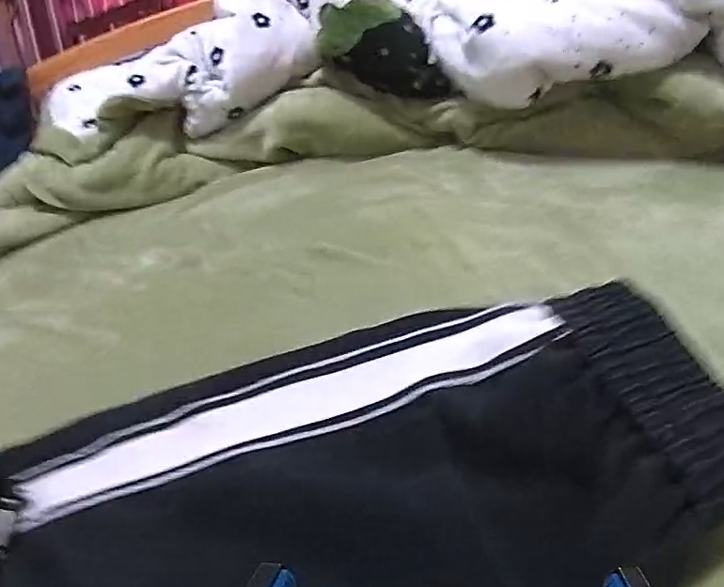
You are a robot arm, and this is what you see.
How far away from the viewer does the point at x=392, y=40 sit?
~66.1 centimeters
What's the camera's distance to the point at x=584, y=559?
~19.8 centimeters
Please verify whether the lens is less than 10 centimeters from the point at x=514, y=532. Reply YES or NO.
NO
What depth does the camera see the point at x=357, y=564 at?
~21.8 centimeters
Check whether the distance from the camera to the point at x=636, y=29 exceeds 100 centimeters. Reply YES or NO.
NO
